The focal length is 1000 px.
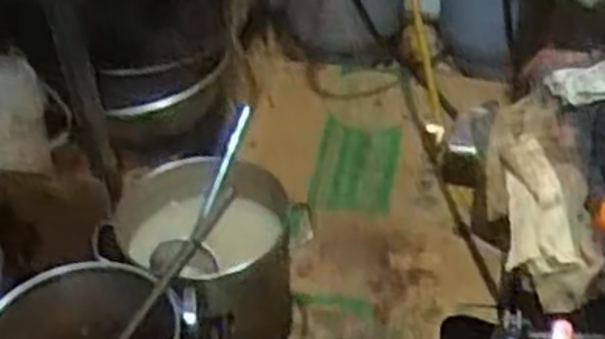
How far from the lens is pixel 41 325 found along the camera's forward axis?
166.1 centimetres

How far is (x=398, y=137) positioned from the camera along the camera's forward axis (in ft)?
7.206

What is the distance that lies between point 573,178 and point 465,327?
58.9 centimetres

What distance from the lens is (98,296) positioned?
5.415ft

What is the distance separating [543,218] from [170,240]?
0.792 m

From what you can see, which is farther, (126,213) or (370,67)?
(370,67)

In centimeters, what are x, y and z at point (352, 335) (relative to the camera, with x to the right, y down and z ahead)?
(9.9, 32.8, 197.0)

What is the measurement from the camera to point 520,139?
4.257 feet

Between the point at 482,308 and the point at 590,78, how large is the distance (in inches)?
27.77

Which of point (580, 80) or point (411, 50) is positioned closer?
point (580, 80)

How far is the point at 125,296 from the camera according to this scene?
5.385ft

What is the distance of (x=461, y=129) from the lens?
1.402m

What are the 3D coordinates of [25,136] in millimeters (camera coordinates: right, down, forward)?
(-520, -63, 1895)

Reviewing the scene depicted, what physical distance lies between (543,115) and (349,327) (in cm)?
78.7

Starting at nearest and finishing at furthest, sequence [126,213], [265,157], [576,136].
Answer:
[576,136] → [126,213] → [265,157]

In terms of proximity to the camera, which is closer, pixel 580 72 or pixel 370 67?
pixel 580 72

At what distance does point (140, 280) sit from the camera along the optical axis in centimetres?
163.8

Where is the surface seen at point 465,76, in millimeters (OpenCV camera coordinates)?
(450, -255, 2734)

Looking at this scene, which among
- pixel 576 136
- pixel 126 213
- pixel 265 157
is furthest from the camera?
pixel 265 157

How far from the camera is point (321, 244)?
2.033 meters

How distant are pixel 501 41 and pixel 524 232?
4.348 feet

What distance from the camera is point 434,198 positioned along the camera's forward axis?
2245mm

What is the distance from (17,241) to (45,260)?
0.200 feet
